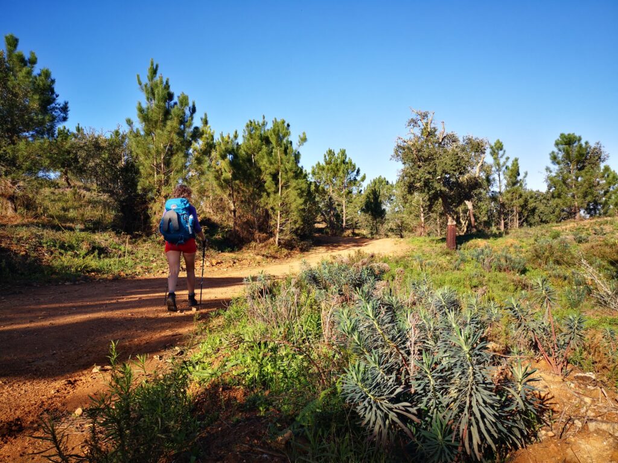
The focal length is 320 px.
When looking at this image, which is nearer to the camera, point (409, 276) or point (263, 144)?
point (409, 276)

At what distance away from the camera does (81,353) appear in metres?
3.34

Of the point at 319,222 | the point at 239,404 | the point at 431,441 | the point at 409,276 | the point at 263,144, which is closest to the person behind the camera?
the point at 431,441

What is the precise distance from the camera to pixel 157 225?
13172 millimetres

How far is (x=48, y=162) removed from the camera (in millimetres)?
11430

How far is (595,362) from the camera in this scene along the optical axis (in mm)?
3217

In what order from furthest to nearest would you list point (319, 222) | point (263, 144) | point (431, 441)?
1. point (319, 222)
2. point (263, 144)
3. point (431, 441)

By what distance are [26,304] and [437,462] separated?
658cm

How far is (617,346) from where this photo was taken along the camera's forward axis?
10.8ft

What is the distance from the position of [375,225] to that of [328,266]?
2822 centimetres

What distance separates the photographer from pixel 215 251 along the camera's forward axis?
13727mm

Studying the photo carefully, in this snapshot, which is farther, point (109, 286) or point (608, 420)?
point (109, 286)

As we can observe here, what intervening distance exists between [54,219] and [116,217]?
6.89 feet

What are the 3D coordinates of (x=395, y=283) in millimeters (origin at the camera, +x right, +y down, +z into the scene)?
(1392, 845, 5195)

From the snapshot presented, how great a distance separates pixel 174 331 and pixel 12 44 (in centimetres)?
1418

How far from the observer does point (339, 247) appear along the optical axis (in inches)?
747

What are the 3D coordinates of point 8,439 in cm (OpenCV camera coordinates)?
(-189, 131, 202)

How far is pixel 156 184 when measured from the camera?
1295 centimetres

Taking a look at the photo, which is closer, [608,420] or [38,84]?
[608,420]

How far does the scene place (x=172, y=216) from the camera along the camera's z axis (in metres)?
4.75

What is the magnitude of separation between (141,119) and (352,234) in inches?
847

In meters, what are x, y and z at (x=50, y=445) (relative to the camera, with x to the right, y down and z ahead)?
(-1.61, 1.34, 2.00)

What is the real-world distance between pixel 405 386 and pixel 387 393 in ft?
0.94
